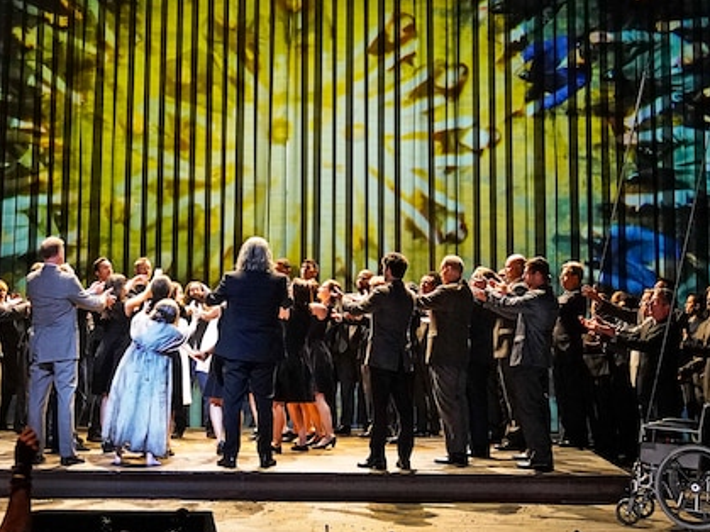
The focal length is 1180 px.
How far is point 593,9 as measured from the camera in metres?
13.0

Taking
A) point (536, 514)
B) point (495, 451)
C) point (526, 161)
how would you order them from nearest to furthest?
point (536, 514) → point (495, 451) → point (526, 161)

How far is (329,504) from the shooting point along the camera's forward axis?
7.81 m

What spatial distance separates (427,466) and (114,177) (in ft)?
19.4

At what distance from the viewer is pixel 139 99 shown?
13.0m

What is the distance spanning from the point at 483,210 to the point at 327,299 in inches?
111

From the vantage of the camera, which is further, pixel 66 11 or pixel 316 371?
pixel 66 11

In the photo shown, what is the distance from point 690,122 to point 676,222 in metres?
1.10

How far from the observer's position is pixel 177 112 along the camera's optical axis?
511 inches

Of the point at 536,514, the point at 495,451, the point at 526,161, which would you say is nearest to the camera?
the point at 536,514

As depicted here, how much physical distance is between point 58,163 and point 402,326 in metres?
6.00

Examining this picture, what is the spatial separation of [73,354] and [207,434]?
3.66 metres

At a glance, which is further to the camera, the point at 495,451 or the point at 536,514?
the point at 495,451

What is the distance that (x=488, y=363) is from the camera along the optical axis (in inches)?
364

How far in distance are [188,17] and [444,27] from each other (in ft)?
9.36

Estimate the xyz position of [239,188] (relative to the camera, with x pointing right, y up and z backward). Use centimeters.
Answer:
(-127, 85, -1293)

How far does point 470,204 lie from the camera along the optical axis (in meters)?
12.9

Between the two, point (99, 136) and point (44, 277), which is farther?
point (99, 136)

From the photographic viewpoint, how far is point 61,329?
315 inches

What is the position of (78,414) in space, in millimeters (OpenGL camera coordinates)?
(-2709, -1456, -11475)

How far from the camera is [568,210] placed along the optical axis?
12.8m

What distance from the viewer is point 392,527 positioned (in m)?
6.90

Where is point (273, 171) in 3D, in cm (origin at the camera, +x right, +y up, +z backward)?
(-90, 104, -1297)
